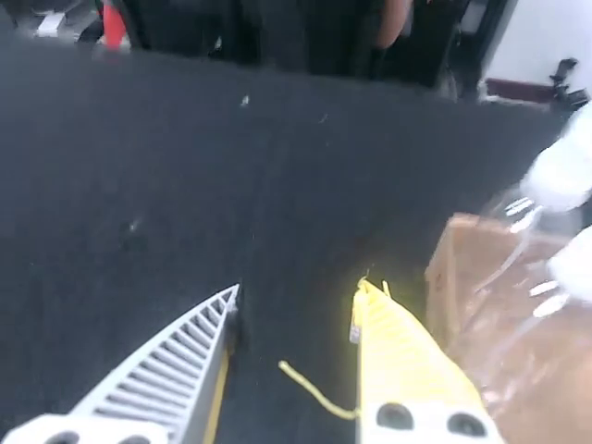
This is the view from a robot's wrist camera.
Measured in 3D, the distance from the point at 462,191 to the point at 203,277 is 0.230 meters.
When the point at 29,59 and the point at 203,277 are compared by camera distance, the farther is the point at 29,59.
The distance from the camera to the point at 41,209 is 0.347 meters.
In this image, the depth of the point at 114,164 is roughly 0.383 meters.
